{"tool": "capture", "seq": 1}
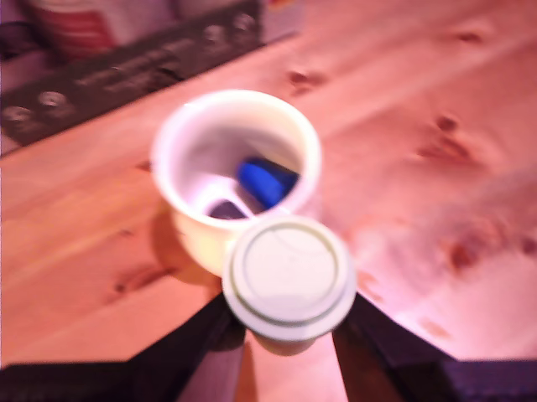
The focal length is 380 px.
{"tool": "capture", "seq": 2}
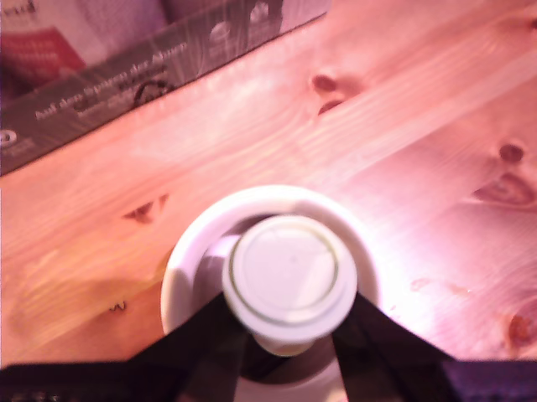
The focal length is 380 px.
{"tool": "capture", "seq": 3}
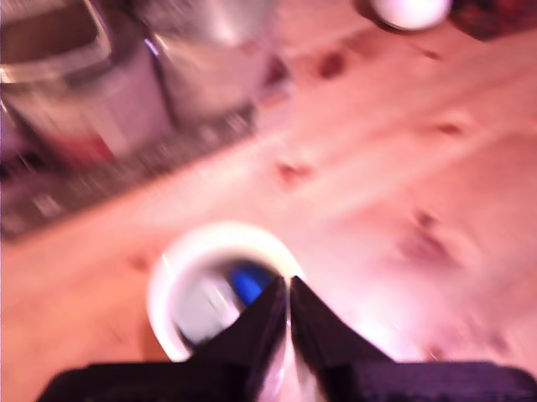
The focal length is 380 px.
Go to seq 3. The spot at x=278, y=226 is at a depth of 32.3 cm.
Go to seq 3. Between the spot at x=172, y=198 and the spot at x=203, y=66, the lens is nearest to the spot at x=203, y=66.
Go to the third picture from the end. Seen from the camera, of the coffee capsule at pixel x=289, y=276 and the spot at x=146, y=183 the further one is the spot at x=146, y=183.
